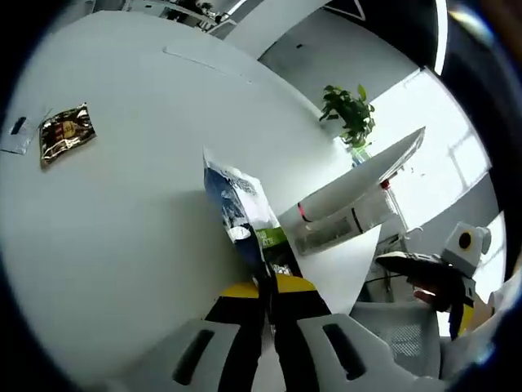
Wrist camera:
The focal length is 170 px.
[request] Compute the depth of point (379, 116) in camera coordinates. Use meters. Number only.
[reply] 1.834
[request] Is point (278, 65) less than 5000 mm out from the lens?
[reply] yes
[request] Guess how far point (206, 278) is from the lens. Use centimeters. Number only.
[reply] 11.4
